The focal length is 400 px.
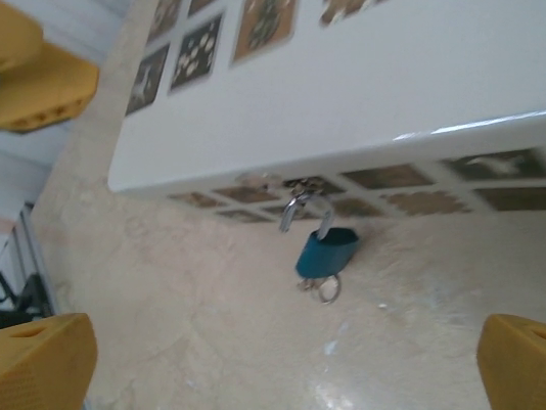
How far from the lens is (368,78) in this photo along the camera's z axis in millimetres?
113

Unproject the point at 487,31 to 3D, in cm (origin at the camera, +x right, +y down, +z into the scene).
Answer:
(5.0, -4.1, 9.1)

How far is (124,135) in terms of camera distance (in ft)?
0.767

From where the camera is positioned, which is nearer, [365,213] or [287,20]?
[287,20]

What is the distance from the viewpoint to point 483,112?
87 millimetres

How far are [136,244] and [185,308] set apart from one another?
0.105 m

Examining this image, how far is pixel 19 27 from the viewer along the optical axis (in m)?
0.161

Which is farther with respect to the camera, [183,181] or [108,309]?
[108,309]

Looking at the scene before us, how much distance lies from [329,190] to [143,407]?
0.740ft

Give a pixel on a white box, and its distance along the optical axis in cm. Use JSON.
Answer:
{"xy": [450, 58], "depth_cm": 9.5}

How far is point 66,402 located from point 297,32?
0.130m

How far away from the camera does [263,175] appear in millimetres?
146

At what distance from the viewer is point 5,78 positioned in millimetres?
211

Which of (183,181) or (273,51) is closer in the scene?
(273,51)

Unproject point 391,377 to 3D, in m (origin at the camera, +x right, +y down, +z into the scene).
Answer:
(0.050, 0.073, 0.171)

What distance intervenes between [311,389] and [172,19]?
214 millimetres

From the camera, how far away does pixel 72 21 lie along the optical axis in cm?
63.1

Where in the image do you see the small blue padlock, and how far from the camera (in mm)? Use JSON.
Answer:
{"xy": [324, 252], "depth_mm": 183}

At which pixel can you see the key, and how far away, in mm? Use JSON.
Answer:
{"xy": [320, 285], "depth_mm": 210}

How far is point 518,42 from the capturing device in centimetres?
8.5
